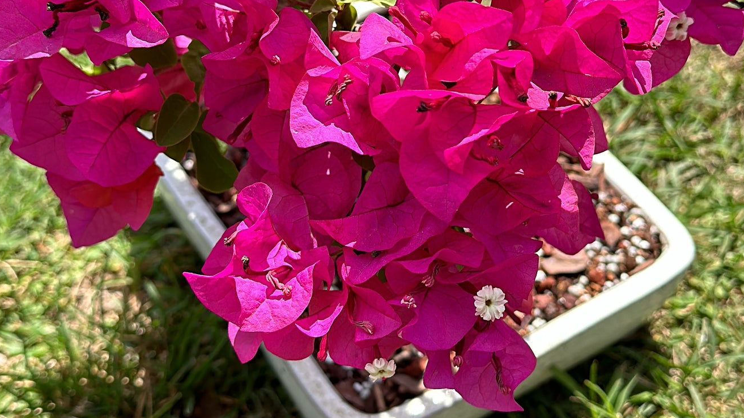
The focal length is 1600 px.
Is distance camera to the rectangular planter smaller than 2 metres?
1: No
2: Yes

2

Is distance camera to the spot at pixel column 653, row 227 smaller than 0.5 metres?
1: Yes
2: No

2

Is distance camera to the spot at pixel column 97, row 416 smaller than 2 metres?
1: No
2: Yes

2

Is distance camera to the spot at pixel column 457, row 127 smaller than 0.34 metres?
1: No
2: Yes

1

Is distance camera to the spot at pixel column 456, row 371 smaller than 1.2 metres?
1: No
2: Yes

2

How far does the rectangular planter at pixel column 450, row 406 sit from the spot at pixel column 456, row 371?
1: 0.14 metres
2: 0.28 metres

2

